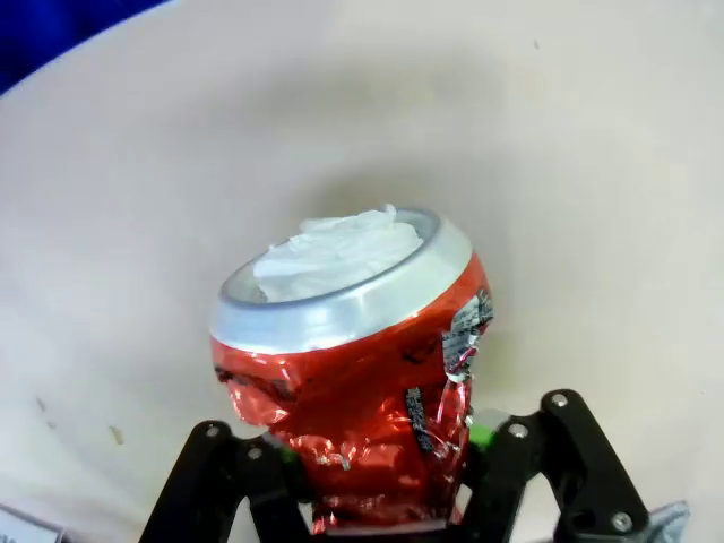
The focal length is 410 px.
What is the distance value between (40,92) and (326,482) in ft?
0.676

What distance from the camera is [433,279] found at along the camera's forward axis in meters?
0.087

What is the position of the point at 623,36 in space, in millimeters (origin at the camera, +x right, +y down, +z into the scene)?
(105, -97, 121)

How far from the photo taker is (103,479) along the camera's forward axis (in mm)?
194

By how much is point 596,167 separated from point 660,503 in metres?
0.215

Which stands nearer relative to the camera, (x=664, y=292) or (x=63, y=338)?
(x=664, y=292)

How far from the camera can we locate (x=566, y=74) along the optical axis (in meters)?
0.128

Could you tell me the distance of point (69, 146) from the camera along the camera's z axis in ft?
0.472

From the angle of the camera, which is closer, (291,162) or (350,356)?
(350,356)

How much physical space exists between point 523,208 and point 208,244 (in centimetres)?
12.1

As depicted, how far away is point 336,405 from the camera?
8.8cm

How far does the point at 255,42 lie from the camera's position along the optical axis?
0.131 metres

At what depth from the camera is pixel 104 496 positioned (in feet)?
0.652

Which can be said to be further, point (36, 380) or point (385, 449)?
point (36, 380)

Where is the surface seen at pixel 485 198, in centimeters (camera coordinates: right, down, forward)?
(4.5, -2.9, 14.3)

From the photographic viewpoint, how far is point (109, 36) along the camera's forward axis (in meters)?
0.131

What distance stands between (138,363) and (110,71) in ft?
0.432
